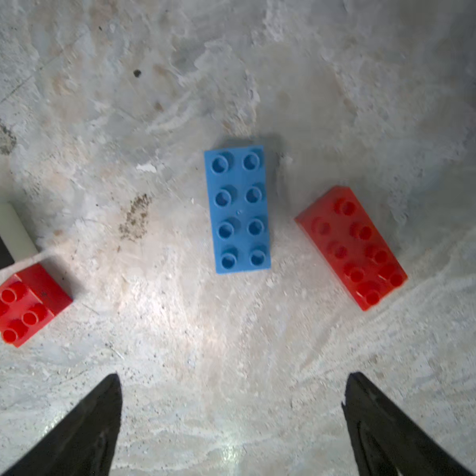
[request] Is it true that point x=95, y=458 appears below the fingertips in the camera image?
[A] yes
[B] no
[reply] A
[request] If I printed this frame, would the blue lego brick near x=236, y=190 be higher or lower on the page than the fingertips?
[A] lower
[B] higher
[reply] B
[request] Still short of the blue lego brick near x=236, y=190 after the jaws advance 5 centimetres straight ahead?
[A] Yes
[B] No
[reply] A
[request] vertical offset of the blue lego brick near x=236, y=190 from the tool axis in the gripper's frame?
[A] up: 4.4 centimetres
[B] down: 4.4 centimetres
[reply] A
